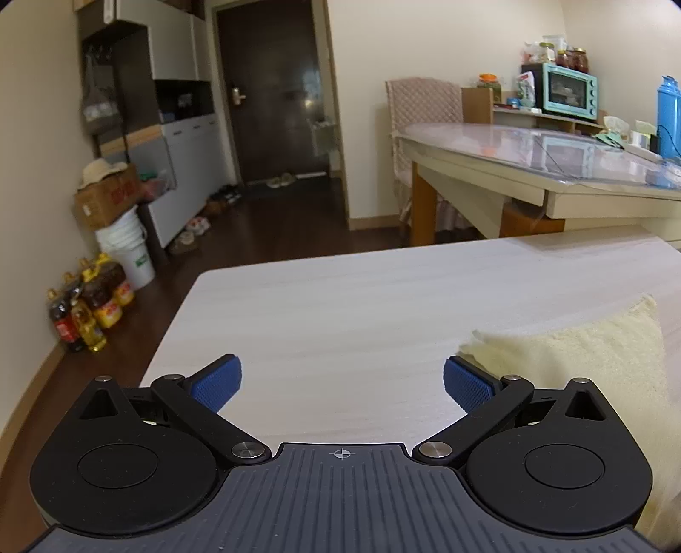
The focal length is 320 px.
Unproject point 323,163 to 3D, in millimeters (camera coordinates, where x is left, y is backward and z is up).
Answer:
(184, -3101, 1203)

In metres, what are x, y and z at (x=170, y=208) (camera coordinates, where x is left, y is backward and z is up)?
(1.184, -1.943, 0.505)

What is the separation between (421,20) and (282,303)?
187.1 centimetres

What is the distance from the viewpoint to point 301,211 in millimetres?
2421

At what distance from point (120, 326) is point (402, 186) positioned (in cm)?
164.3

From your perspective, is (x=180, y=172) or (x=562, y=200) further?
(x=180, y=172)

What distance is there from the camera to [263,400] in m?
0.225

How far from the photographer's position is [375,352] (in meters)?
0.259

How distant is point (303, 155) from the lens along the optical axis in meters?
3.077

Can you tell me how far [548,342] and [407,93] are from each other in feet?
5.346

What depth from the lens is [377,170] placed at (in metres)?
1.815

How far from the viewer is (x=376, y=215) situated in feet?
6.488

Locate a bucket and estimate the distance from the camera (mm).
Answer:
(128, 251), 1528 mm

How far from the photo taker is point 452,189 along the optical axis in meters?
0.703

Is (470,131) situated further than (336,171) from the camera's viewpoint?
No

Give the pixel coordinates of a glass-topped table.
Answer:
(532, 149)

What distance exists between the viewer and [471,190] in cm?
60.2

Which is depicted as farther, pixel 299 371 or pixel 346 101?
pixel 346 101

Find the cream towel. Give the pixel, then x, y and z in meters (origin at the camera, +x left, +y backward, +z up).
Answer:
(588,366), at (-0.192, -0.187, -0.066)

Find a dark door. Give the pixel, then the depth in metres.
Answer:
[273,89], 2.753 metres

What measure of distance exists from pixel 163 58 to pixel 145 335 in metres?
1.964
